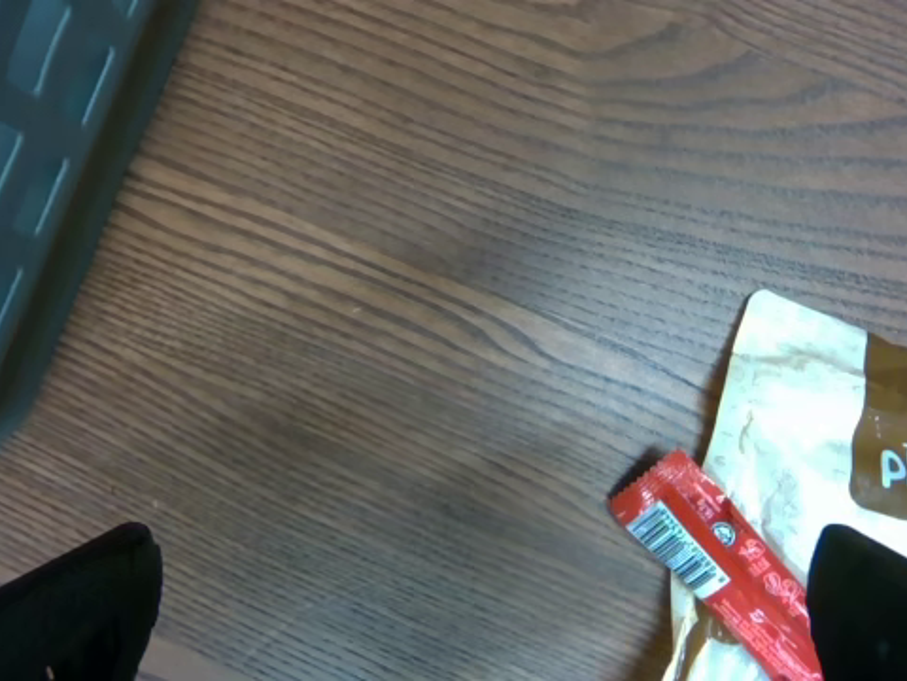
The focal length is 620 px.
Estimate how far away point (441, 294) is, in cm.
22.5
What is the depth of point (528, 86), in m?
0.229
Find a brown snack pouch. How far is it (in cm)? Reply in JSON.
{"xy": [879, 437], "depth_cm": 20.1}
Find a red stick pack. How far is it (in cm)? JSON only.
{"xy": [673, 509], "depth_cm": 20.6}
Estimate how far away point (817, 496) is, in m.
0.196
